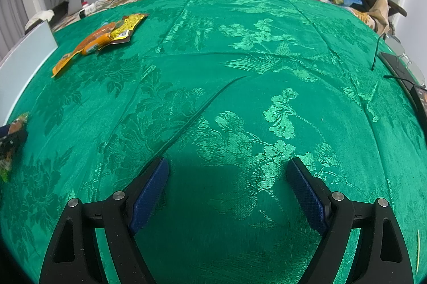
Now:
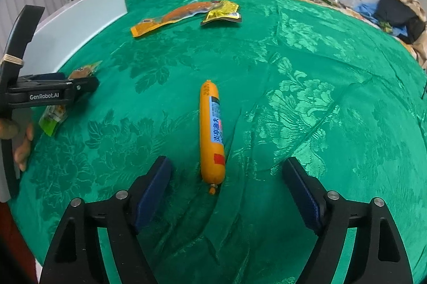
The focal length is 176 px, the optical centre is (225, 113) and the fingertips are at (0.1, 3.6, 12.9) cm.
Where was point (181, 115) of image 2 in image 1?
[65, 153]
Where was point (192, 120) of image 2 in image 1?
[69, 157]
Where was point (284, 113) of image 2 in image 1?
[132, 140]
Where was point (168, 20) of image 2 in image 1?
[75, 53]
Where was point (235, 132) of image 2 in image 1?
[91, 165]
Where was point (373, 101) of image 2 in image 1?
[270, 95]
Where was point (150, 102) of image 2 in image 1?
[50, 143]
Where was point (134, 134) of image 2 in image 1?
[42, 173]
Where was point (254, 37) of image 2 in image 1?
[139, 51]
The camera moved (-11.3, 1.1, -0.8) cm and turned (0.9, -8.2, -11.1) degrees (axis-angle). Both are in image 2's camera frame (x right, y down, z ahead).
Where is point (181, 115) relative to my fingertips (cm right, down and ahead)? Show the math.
In image 1: (65, 153)
Lens distortion: too large to triangulate
Depth by eye ≈ 14.8 cm
Right of the camera = (x - centre x) · depth / focal length = (181 - 225) · 14.8 / 176 = -3.7 cm
Down from the camera = (y - centre y) · depth / focal length = (115 - 113) · 14.8 / 176 = 0.2 cm
Offset = (right, down, depth) - fingertips = (-3.7, 0.2, 14.8) - (0.1, 3.6, 12.9) = (-3.8, -3.4, 1.9) cm
Between the fingers? no
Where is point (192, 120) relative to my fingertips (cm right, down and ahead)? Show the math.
In image 1: (69, 157)
Lens distortion: too large to triangulate
Depth by eye ≈ 14.4 cm
Right of the camera = (x - centre x) · depth / focal length = (192 - 225) · 14.4 / 176 = -2.7 cm
Down from the camera = (y - centre y) · depth / focal length = (120 - 113) · 14.4 / 176 = 0.6 cm
Offset = (right, down, depth) - fingertips = (-2.7, 0.6, 14.4) - (0.1, 3.6, 12.9) = (-2.8, -3.0, 1.5) cm
Between the fingers? no
